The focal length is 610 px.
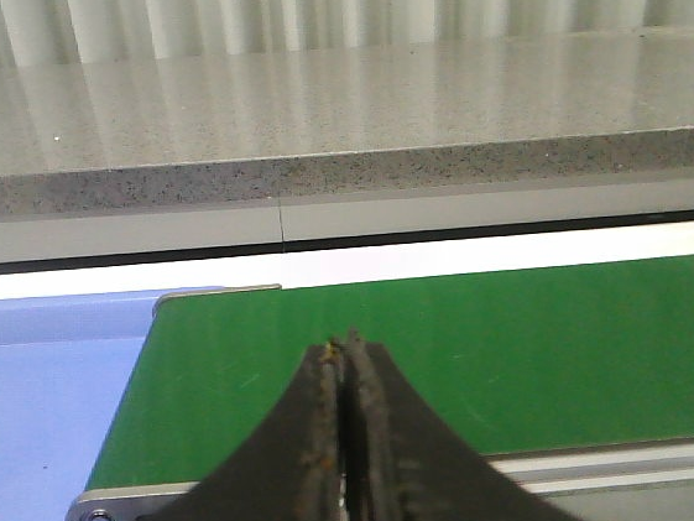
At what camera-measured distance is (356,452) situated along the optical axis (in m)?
0.09

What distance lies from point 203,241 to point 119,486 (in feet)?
1.10

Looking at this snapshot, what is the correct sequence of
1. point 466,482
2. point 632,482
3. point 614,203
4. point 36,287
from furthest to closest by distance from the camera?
1. point 614,203
2. point 36,287
3. point 632,482
4. point 466,482

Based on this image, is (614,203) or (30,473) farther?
(614,203)

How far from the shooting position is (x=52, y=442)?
1.185ft

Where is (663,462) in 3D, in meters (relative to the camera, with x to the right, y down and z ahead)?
(0.132, 0.084, 0.258)

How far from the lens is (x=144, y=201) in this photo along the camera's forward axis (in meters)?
0.54

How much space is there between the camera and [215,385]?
0.998 ft

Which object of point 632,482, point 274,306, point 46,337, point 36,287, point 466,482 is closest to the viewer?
point 466,482

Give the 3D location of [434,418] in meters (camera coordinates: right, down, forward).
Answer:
(0.013, 0.023, 0.088)

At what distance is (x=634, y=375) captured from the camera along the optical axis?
29.3 centimetres

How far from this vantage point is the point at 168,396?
299mm

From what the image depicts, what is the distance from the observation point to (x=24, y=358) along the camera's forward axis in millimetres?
434

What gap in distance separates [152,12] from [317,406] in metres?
1.01

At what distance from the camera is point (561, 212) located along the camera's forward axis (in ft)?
1.92

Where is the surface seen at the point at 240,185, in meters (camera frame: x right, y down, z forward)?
(-0.095, -0.067, 0.536)

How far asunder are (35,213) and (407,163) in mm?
331

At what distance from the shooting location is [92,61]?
0.99 meters

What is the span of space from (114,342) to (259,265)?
5.75 inches

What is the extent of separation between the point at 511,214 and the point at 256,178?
0.24m

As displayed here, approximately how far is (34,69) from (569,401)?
39.02 inches

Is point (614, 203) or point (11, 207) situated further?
point (614, 203)

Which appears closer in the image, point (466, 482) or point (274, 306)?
point (466, 482)
